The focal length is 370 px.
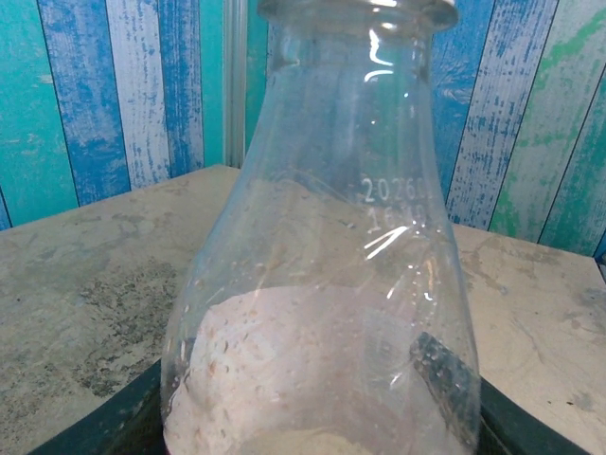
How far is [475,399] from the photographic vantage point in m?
0.068

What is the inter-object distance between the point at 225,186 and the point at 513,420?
665mm

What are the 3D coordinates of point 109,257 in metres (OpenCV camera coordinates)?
(-0.231, 0.035, 0.434)

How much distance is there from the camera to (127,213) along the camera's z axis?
54.6 cm

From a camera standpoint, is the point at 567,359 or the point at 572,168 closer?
the point at 567,359

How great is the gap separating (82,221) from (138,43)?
1.000 feet

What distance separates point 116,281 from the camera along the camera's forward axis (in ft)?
1.288

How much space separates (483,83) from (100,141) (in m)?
0.616

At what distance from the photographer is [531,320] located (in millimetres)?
390

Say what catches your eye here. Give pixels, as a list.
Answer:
- clear bottle (322,284)

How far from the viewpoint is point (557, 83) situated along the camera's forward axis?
0.543 m

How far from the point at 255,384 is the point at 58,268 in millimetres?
426

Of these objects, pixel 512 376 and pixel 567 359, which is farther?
pixel 567 359

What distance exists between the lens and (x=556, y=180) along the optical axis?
1.921 ft

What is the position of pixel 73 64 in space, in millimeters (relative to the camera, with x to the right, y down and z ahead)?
(-327, -230, 516)

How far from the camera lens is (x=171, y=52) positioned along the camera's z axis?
2.155 ft

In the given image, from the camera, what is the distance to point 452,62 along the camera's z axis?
0.597 m

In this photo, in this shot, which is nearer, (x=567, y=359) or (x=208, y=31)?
(x=567, y=359)
